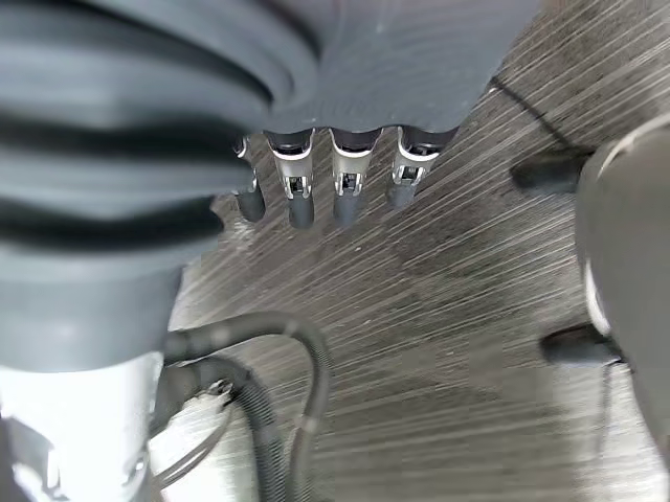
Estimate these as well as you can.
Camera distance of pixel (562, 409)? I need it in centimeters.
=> ~60.8 centimeters
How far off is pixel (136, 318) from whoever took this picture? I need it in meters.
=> ~0.062 meters
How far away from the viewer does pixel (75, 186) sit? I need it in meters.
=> ~0.044 meters
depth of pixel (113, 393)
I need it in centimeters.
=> ~6.5 centimeters
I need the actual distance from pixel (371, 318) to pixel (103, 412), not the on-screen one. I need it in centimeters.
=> ~72.0 centimeters
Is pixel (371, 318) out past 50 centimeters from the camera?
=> Yes
